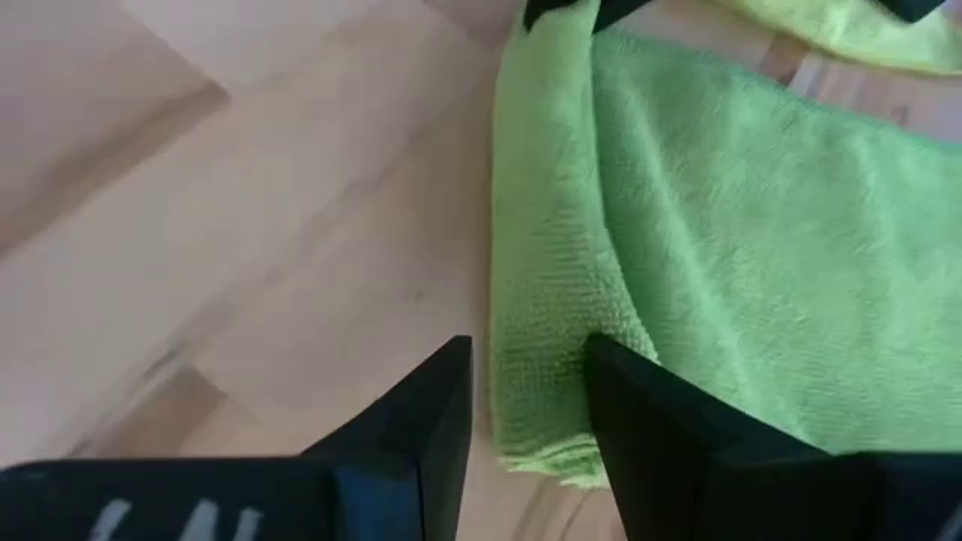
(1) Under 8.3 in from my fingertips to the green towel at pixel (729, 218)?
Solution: yes
